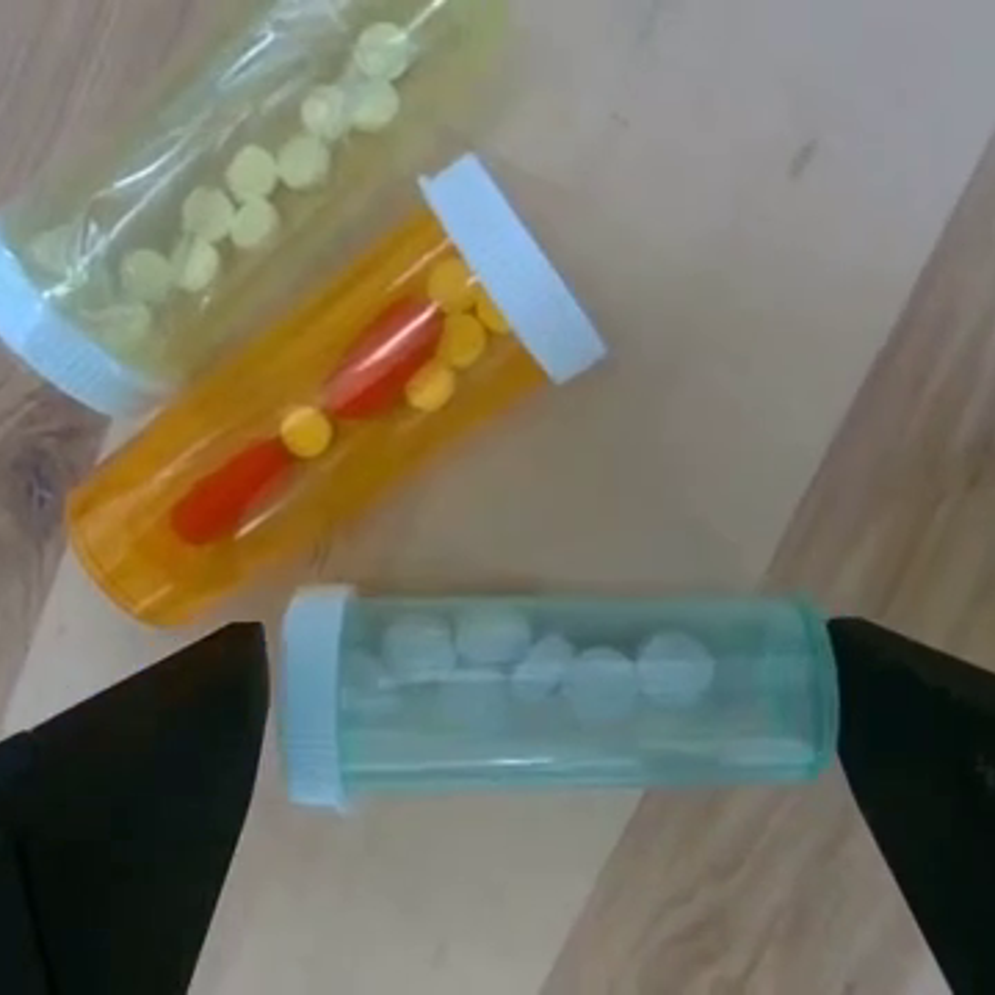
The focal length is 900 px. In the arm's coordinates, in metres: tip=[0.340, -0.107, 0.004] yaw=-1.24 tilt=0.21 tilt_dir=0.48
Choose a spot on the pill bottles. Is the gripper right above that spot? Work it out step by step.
Pill bottles: at (545, 700)
Where the gripper would land: (554, 662)
Gap right in the image ~ -0.001 m
Gap up in the image ~ -0.003 m
Image right, in the arm's axes = (cos(yaw), sin(yaw)) = (cos(-1.24), sin(-1.24)) = (0.325, -0.946)
Image up, in the arm's axes = (-sin(yaw), cos(yaw)) = (0.946, 0.325)
Move = gap right * image right + gap up * image up = -0.001 * (0.325, -0.946) + (-0.003) * (0.946, 0.325) = (-0.003, 0.000) m
Goal = tip + move = (0.340, -0.107) + (-0.003, 0.000) = (0.337, -0.107) m
Distance to move = sqrt((-0.003)**2 + 0.000**2) = 0.003 m
Lined up (within 0.02 m)? 0.003 < 0.02, so yes
